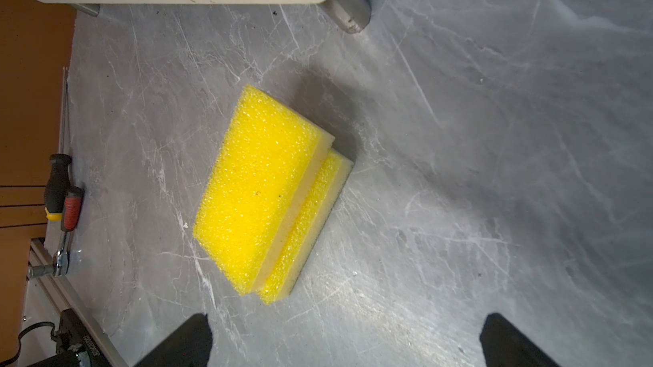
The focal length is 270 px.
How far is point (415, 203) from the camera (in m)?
0.17
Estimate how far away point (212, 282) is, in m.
0.26
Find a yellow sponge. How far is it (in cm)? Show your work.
Position in the image: (271, 157)
Edge pixels: (217, 264), (291, 110)
Size in pixels = √((291 - 217)² + (264 - 110)²) = 171 px
True size ≈ 11.3 cm
Distance from the camera = focal length · true size / size in pixels = 270 · 11.3 / 171 = 17.8 cm
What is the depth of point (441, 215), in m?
0.16
